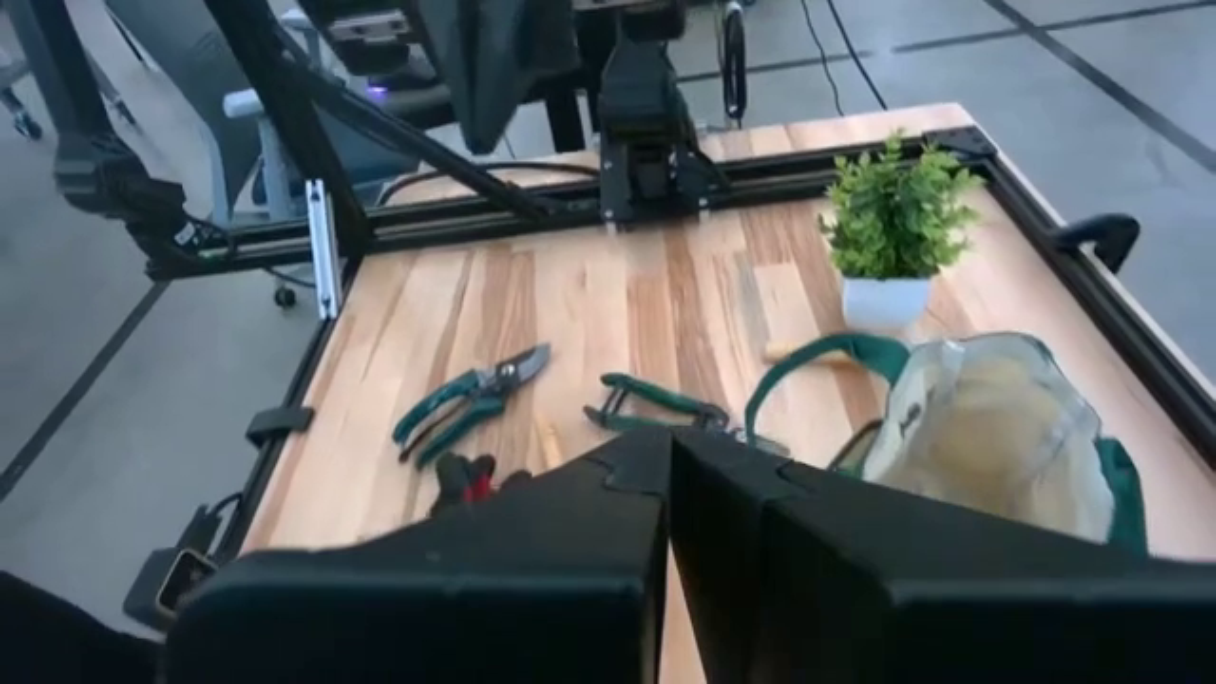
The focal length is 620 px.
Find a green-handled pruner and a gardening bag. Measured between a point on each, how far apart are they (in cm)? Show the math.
Green-handled pruner: pixel (483, 386), depth ≈ 55.8 cm
Gardening bag: pixel (985, 443), depth ≈ 39.5 cm
Gap in the image plane ≈ 35.6 cm
Depth gap = 55.8 - 39.5 = 16.3 cm
Total distance = √(gap in the image plane² + depth gap²) = √(35.6² + 16.3²) = 39.2 cm
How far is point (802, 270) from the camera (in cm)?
62.7
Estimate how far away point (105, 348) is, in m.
2.031
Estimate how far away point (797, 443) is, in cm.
48.8
